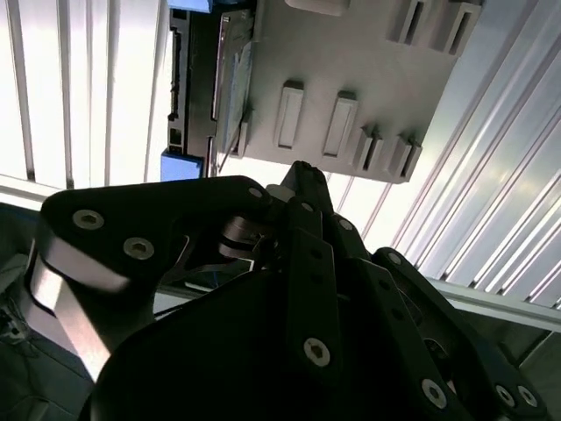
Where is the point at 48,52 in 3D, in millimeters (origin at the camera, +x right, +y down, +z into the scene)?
(-199, -135, 296)

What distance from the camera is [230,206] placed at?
10.4 centimetres

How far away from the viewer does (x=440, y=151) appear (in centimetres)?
33.2

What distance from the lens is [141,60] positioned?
0.298m

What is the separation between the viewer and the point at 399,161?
311 millimetres

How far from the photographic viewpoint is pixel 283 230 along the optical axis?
110 mm

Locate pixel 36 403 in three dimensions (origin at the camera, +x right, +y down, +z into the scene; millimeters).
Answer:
(-1411, 1133, 1992)

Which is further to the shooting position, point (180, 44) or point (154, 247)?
point (180, 44)

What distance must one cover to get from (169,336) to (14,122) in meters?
0.370

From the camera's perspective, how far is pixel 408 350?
75mm

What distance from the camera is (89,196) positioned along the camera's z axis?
0.082 meters

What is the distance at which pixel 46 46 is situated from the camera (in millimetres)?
293

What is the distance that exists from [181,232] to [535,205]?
396 mm

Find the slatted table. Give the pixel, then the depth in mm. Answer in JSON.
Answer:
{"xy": [88, 88], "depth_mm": 311}

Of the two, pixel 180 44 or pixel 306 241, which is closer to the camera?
pixel 306 241

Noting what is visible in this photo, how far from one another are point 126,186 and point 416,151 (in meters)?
0.271

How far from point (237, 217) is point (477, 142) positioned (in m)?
0.304

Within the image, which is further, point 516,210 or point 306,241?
point 516,210
